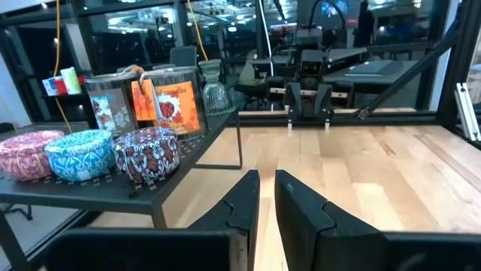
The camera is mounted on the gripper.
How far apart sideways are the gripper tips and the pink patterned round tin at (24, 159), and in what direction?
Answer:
left: 23.3 cm
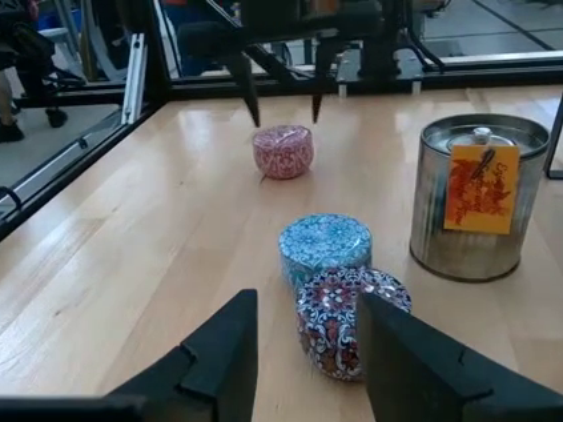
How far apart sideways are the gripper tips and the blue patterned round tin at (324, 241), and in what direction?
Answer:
right: 2.2 cm
